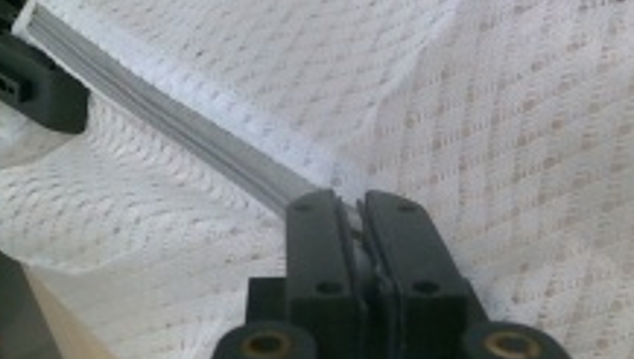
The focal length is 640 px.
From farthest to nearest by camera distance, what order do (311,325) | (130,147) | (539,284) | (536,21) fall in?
(130,147)
(536,21)
(539,284)
(311,325)

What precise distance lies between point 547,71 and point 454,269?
7.7 centimetres

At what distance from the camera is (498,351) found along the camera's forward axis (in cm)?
6.8

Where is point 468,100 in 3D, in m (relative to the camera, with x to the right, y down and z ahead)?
(0.034, -0.018, 0.147)

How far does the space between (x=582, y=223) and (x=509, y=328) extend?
67 millimetres

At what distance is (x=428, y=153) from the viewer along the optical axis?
0.145 meters

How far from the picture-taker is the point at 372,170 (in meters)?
0.150

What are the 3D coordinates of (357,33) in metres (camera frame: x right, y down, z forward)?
(0.011, -0.040, 0.176)

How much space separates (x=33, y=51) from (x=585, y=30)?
160 mm

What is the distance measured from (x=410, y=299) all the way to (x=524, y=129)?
0.227ft

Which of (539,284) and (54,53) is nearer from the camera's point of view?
(539,284)

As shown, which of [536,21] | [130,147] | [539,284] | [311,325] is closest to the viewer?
[311,325]

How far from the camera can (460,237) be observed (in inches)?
5.22

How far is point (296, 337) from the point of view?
2.74 inches

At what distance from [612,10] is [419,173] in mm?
53

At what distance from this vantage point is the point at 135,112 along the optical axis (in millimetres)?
179

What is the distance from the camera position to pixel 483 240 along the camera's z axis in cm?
12.9

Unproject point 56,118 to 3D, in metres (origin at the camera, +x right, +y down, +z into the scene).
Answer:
(-0.082, -0.019, 0.199)

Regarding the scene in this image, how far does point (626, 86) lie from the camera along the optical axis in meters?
0.131

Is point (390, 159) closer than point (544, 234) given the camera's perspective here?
No

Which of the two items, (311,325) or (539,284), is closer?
(311,325)

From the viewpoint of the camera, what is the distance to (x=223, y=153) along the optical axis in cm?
15.8
